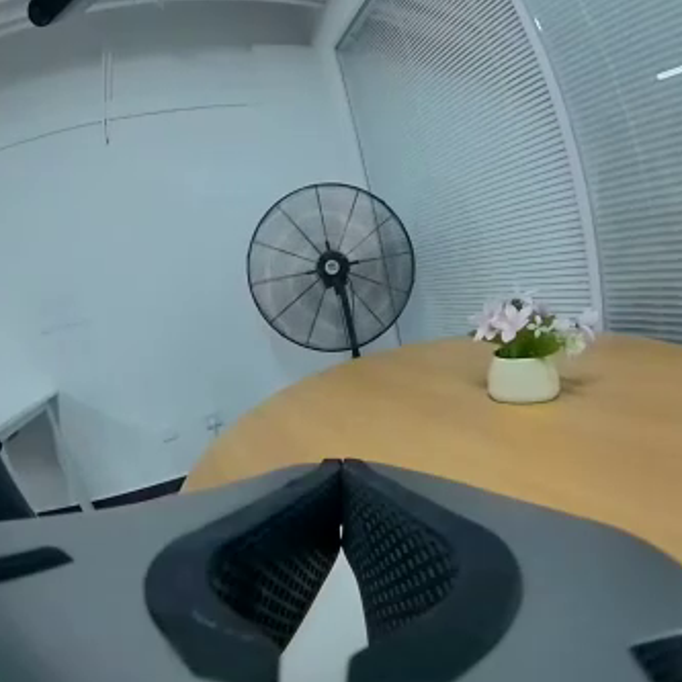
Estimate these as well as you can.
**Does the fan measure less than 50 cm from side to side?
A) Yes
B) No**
B

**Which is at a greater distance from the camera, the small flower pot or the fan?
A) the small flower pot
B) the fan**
B

